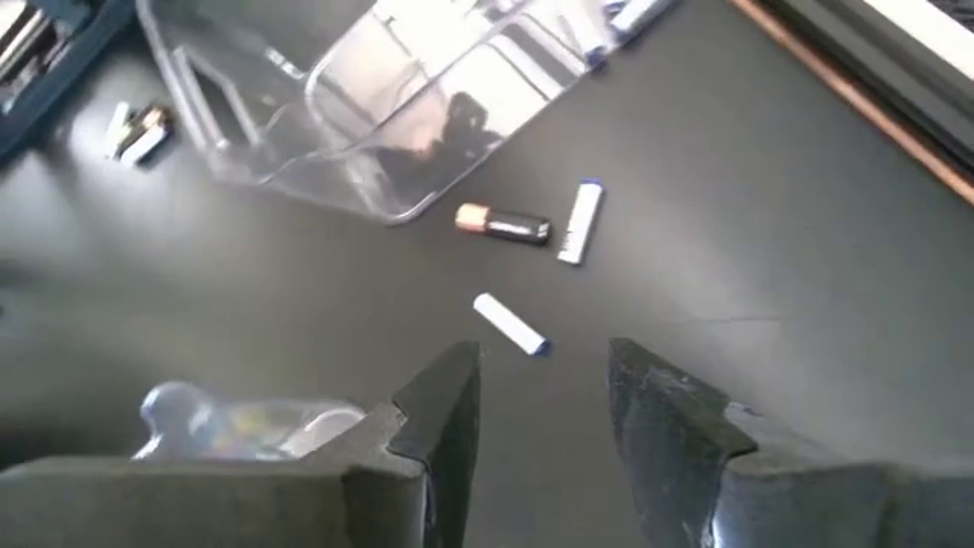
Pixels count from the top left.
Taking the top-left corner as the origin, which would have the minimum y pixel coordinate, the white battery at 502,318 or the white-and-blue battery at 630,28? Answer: The white-and-blue battery.
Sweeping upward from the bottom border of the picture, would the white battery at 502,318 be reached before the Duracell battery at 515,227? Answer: Yes.
